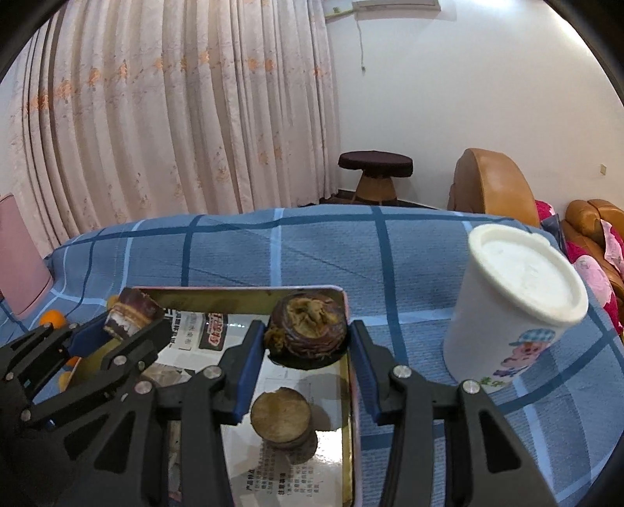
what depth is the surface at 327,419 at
12.9 cm
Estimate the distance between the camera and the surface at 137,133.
80.1 cm
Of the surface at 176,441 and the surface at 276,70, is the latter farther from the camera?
yes
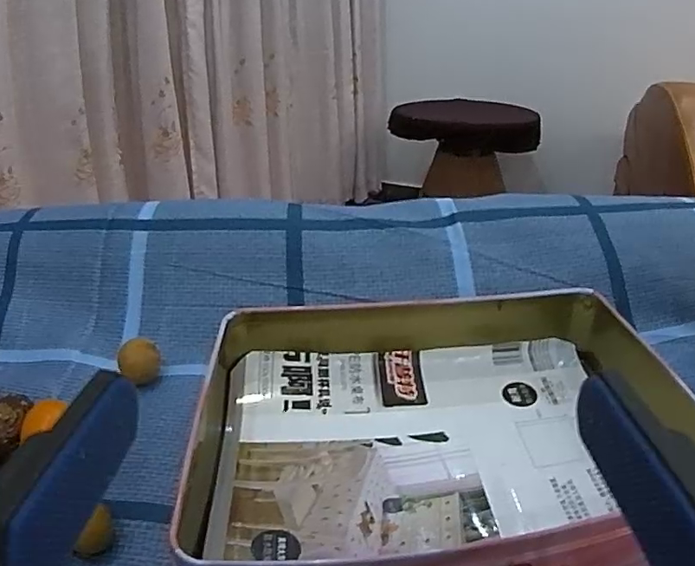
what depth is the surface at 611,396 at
9.3 cm
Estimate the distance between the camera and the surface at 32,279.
32.6 cm
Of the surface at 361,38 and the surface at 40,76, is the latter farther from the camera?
no
